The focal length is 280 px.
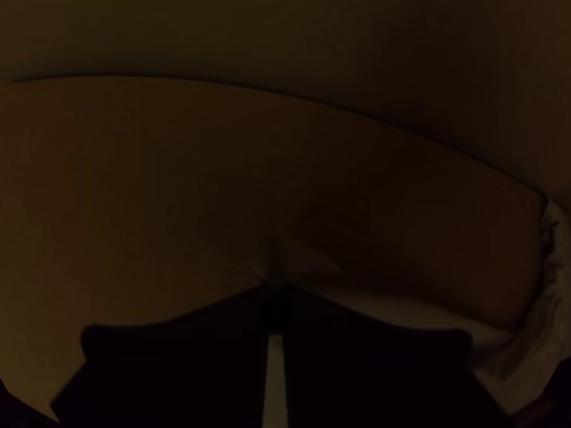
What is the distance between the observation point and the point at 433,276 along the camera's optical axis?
0.183 meters

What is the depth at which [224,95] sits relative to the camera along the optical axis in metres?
0.190

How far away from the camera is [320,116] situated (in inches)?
7.98

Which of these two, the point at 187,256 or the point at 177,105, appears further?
the point at 177,105

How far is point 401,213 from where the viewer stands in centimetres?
19.2

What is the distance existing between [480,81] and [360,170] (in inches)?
5.16

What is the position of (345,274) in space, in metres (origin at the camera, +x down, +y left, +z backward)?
(0.037, -0.037, -0.164)

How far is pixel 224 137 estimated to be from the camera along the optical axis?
0.178 meters

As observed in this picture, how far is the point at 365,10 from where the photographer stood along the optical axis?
0.131m

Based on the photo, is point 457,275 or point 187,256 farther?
point 457,275

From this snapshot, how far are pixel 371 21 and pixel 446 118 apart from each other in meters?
0.118

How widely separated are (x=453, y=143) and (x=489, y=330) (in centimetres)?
17.9

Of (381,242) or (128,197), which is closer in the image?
(128,197)

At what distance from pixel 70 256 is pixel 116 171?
0.208ft

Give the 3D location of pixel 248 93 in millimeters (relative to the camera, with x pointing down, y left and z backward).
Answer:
(-92, 28, -195)

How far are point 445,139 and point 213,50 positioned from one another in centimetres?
22.2

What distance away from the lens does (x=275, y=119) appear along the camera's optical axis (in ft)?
0.630

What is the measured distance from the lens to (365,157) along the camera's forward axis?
20.0 cm

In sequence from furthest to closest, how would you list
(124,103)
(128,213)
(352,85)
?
(352,85) > (124,103) > (128,213)

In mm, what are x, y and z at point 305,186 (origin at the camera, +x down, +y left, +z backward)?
(-18, -13, -180)

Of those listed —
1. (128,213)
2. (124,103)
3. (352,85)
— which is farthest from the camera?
(352,85)

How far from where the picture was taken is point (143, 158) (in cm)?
16.1

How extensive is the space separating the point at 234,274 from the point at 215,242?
0.022 metres
